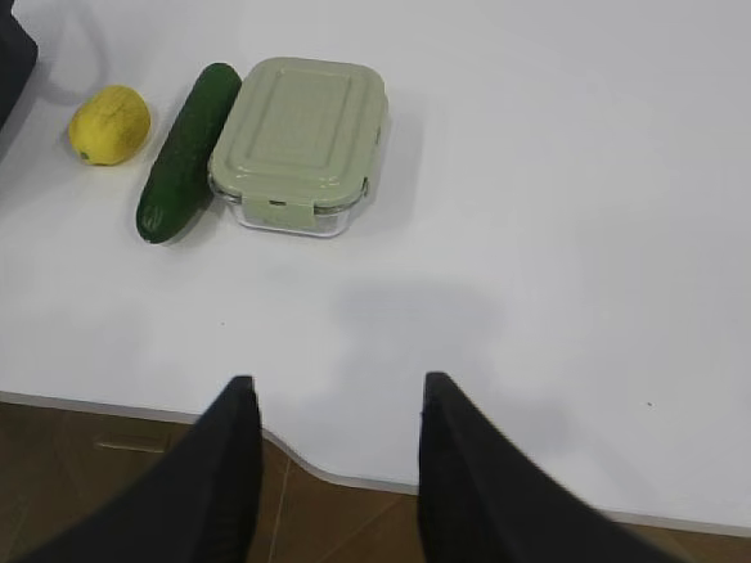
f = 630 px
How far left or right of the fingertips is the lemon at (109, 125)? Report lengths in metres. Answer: Left: 0.158 metres.
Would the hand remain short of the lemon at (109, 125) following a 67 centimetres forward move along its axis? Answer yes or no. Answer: No.
